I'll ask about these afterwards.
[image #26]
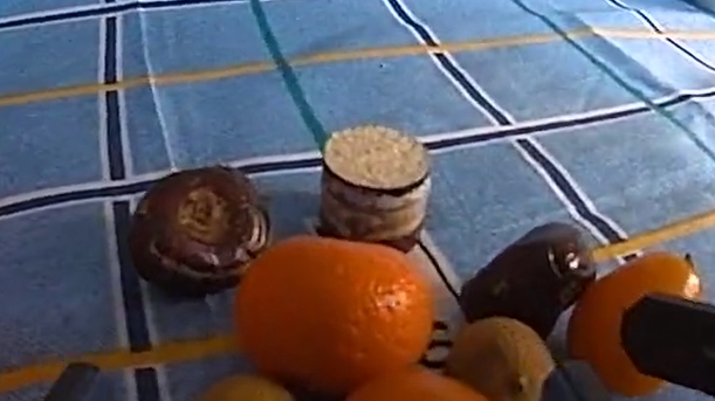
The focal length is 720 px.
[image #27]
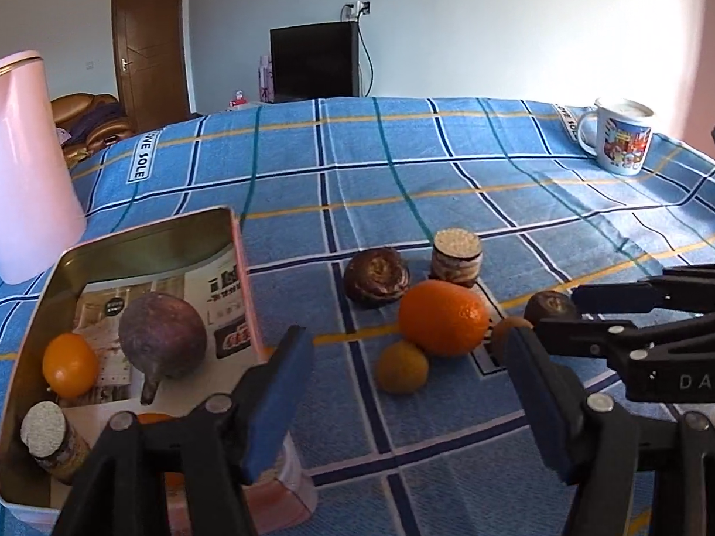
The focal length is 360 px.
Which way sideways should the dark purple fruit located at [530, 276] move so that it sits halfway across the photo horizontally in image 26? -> left
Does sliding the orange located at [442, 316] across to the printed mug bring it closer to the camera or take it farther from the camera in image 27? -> farther
